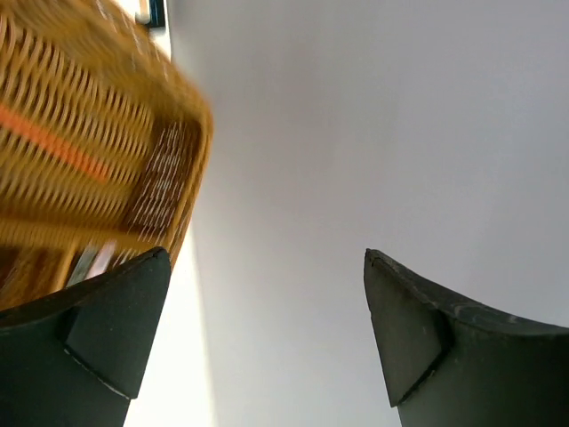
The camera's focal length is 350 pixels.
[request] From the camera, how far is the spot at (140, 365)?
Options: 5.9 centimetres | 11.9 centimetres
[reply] 11.9 centimetres
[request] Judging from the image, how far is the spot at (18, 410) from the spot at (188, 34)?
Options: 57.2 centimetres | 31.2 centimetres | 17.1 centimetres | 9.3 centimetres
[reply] 31.2 centimetres
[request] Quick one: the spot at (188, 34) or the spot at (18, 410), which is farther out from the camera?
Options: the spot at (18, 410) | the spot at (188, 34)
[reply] the spot at (188, 34)
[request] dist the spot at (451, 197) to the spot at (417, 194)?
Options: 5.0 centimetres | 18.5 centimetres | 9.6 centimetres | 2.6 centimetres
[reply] 2.6 centimetres
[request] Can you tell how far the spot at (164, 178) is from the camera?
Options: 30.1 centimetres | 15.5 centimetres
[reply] 30.1 centimetres
